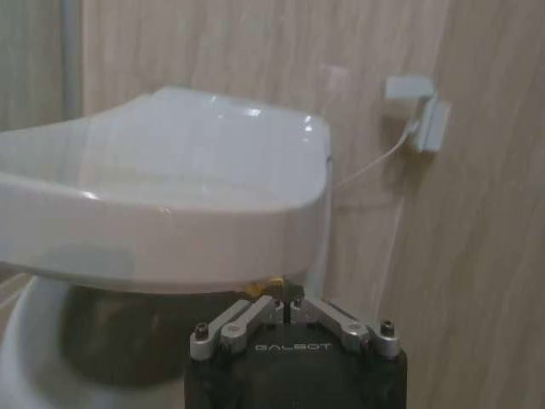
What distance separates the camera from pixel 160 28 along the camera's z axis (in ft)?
2.646

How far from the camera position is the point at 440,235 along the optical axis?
1.975 feet

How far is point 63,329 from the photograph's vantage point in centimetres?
36.7

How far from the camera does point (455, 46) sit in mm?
681

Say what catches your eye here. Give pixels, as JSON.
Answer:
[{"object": "small yellow strap", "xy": [273, 279]}, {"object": "lid", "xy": [170, 188]}]

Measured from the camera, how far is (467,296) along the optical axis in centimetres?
48.5

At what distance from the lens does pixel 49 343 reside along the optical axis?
34.2 cm

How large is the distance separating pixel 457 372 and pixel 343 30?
2.169 ft

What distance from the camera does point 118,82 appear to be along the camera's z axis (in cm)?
83.4

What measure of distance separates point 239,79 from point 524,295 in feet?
2.365

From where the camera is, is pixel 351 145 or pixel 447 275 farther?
pixel 351 145

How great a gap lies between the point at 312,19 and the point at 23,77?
0.832 meters

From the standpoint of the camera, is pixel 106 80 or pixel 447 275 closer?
pixel 447 275

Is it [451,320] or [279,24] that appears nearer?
[451,320]

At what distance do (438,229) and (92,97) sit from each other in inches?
39.12

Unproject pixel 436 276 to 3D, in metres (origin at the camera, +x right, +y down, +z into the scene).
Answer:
(0.346, 0.106, 0.592)

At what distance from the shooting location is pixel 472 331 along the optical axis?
0.459 meters

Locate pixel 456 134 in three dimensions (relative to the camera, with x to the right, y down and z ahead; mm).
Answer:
(402, -126, 610)
